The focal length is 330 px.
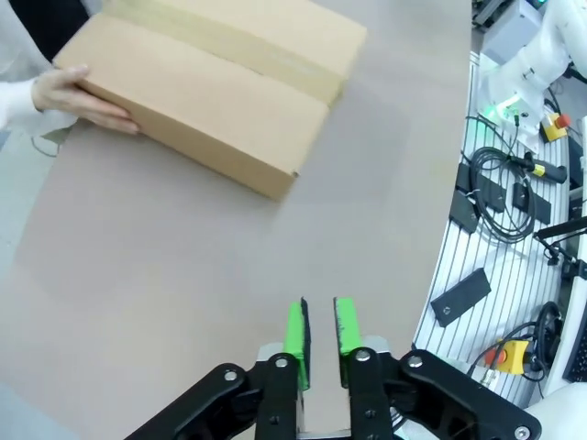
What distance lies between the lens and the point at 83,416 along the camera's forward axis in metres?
0.35

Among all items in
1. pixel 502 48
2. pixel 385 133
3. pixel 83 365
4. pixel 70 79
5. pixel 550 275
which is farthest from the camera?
pixel 502 48

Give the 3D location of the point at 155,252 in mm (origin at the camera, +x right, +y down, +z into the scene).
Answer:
(-180, 39, 415)

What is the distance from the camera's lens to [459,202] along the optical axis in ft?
2.14

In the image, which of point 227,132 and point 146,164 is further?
point 146,164

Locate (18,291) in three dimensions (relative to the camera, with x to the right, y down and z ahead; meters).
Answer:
(-0.407, 0.103, 0.369)

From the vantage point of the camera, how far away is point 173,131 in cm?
37.3

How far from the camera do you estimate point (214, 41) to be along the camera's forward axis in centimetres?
36.6

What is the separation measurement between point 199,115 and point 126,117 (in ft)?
0.37

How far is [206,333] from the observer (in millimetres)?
406

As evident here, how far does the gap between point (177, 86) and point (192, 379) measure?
36.7cm

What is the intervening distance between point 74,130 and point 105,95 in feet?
0.45

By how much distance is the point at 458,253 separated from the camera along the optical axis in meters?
0.65

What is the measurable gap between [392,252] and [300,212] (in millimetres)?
145

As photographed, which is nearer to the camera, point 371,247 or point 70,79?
point 70,79

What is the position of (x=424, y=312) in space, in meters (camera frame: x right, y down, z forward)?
(0.265, 0.177, 0.610)

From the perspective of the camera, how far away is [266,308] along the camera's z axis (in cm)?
42.4

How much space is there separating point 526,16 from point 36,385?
2.49 m

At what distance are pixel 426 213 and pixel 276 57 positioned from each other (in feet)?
1.03

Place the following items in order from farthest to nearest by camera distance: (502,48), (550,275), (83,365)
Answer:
(502,48)
(550,275)
(83,365)

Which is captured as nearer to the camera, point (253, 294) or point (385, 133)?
point (253, 294)

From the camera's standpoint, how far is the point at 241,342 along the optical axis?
0.41m

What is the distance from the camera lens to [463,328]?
615 mm
